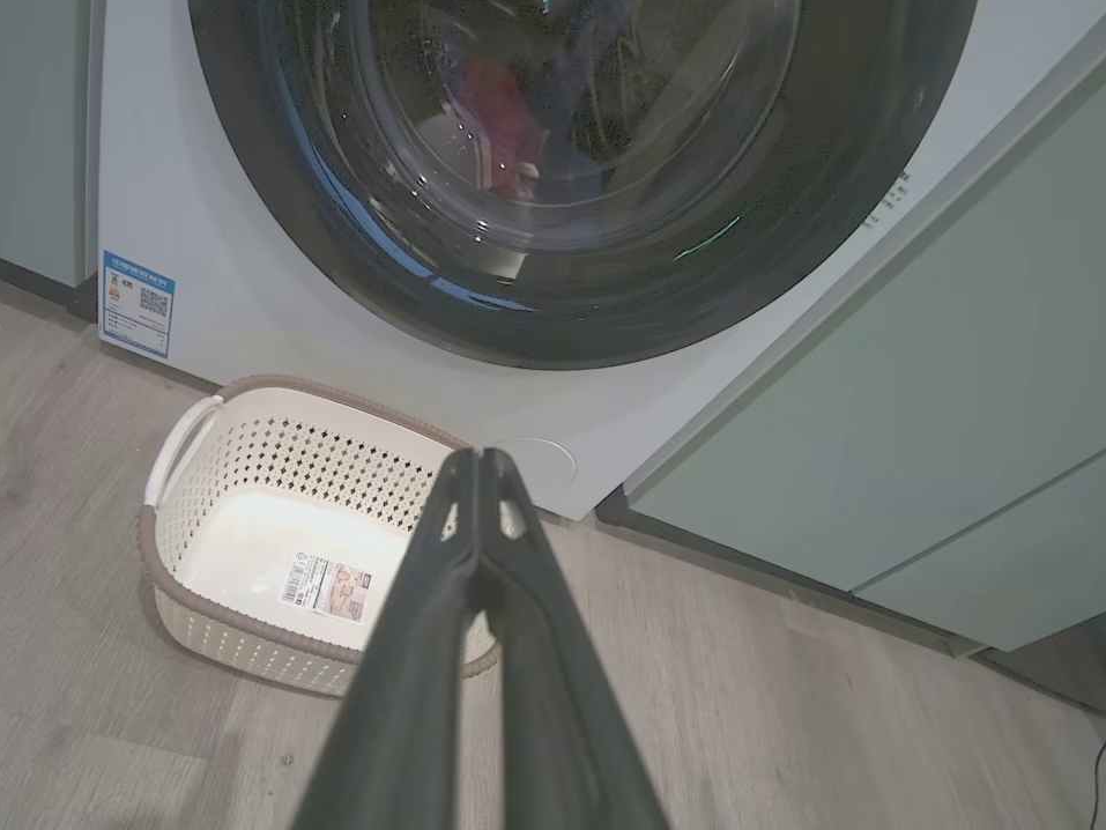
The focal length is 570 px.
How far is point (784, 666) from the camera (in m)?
0.795
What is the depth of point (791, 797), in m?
0.655
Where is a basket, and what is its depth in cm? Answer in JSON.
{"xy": [220, 460], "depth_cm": 52.6}
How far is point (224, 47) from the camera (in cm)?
36.6
